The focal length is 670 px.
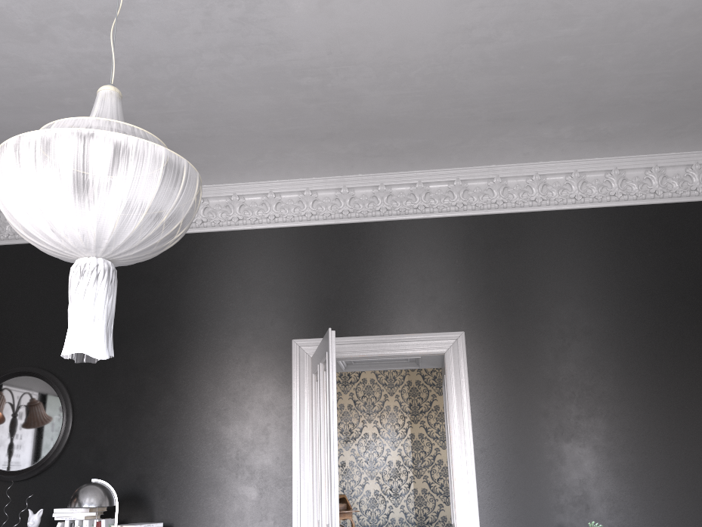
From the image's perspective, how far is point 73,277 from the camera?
8.18 ft

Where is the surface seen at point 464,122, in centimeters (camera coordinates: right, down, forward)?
(83, -104, 495)

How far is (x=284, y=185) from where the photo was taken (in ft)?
19.0

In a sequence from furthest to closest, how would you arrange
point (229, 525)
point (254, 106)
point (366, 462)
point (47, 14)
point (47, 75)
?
point (366, 462) → point (229, 525) → point (254, 106) → point (47, 75) → point (47, 14)

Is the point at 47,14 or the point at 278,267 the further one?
the point at 278,267

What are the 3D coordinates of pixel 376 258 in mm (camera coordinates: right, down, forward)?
(215, -43, 5617)

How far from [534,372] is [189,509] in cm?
288

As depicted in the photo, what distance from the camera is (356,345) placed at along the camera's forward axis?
539 centimetres

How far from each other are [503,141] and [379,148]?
3.16 ft

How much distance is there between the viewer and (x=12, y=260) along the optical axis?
5944 mm

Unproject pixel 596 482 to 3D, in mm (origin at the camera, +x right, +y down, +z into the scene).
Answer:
(1809, 1615, 4911)

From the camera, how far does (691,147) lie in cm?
544

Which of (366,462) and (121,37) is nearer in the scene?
(121,37)

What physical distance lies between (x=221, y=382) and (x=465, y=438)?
78.3 inches

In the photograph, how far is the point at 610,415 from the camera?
5.05 meters

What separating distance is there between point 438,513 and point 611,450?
30.0 ft

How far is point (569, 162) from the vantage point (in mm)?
5596

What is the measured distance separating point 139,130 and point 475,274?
350cm

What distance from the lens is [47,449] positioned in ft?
17.6

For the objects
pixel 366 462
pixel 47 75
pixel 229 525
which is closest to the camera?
pixel 47 75

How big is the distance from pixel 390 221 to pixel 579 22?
2298mm

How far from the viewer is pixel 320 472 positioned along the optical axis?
463 cm

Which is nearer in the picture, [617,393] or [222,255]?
[617,393]
